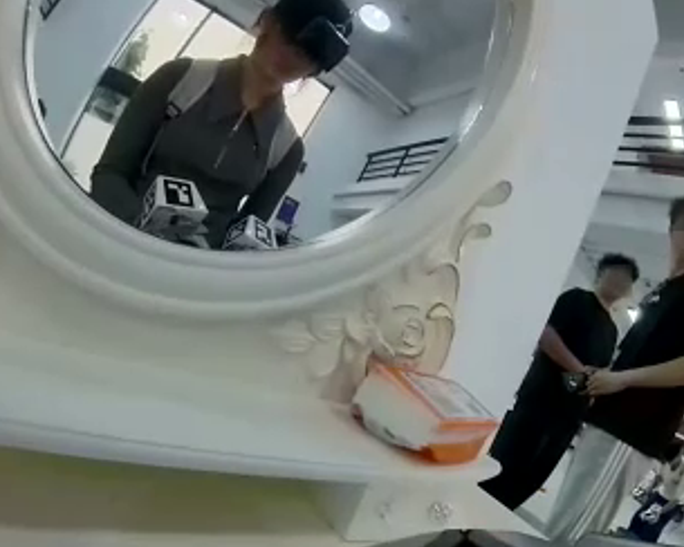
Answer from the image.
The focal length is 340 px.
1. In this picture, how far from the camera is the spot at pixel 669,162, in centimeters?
204 cm
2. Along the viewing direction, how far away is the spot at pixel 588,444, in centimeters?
83 cm
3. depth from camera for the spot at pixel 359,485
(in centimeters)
25 cm
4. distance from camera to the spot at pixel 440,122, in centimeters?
505 cm
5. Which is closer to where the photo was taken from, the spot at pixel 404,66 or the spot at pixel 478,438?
the spot at pixel 478,438
